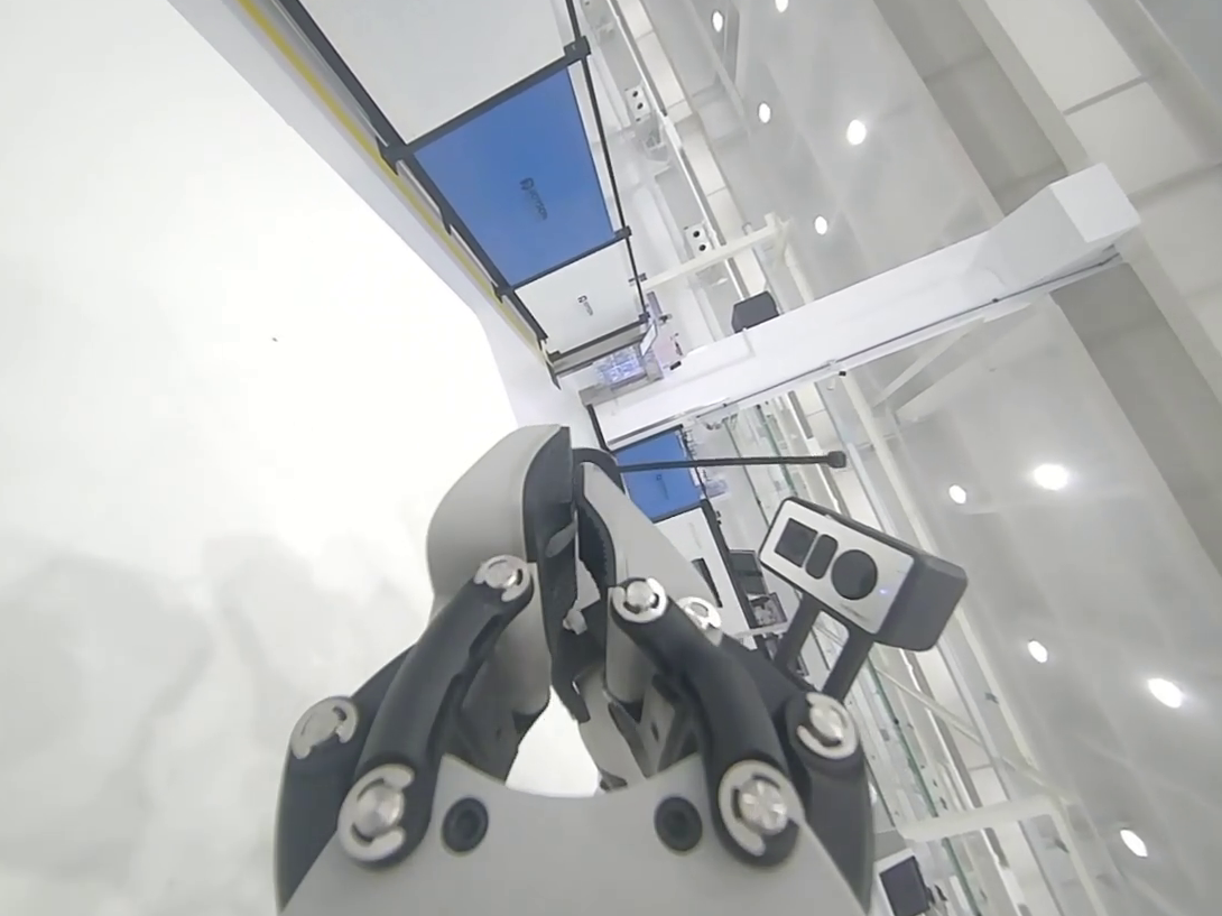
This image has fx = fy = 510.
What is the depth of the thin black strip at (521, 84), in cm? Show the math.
Real size ≈ 82.6 cm
Edge pixels: (398, 158), (588, 45)
Apparent size = sqrt((588 - 398)^2 + (158 - 45)^2) = 221 px
Depth = focal length * real size / apparent size = 510 * 82.6 / 221 = 190.6 cm
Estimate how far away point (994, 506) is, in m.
3.418
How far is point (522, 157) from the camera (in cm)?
213.5
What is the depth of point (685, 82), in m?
4.733
